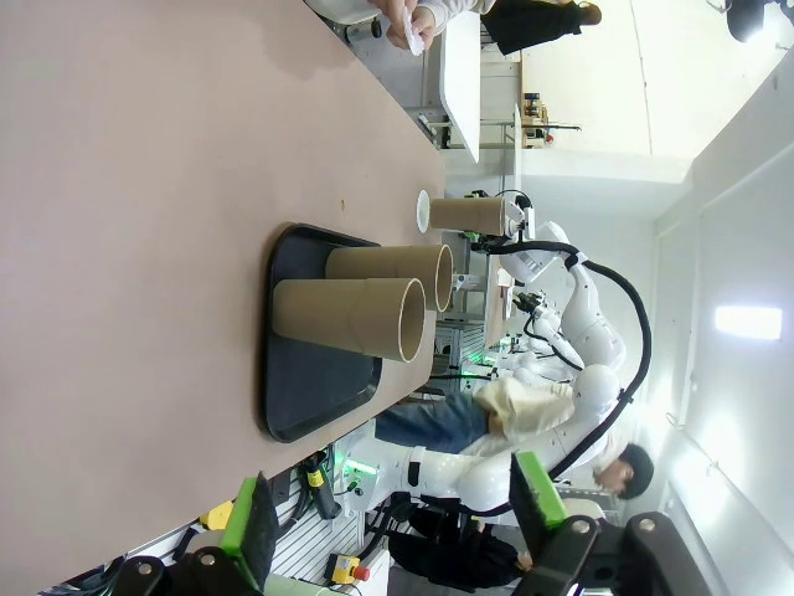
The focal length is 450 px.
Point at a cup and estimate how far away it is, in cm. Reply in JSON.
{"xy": [374, 317], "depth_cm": 42.7}
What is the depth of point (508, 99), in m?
3.69
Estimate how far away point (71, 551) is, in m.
0.24
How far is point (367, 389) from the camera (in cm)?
76.1
